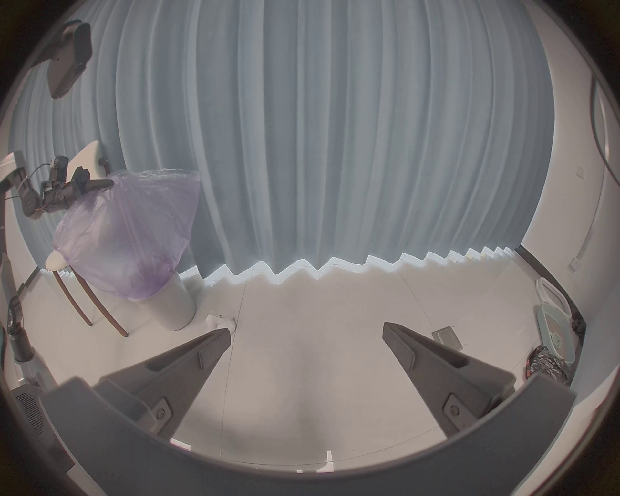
Operator: How far away does pixel [238, 270] sit from the point where this was shot? A rough figure will do. Spell it out.
Robot: twenty-nine inches
Operator: What's the range from the camera to pixel [253, 254]? A rough figure will do. Spell it out.
Robot: thirty-one inches
Operator: Not the pixel distance, the real one: how far is pixel [394, 237] from pixel [238, 270]? A rough figure will do. Spell it out.
Robot: thirty inches
Operator: Please determine how far apart pixel [439, 327] and pixel [253, 254] are. A rough figure will do. Spell it out.
Robot: thirty-five inches
Operator: Compute the depth of pixel [444, 169] in camera coordinates. A rough figure will do. Spell it out.
Robot: twenty-one inches
Operator: Pixel [302, 324] is how far from the camera? A rough figure will do. Spell it out.
Robot: twenty-three inches
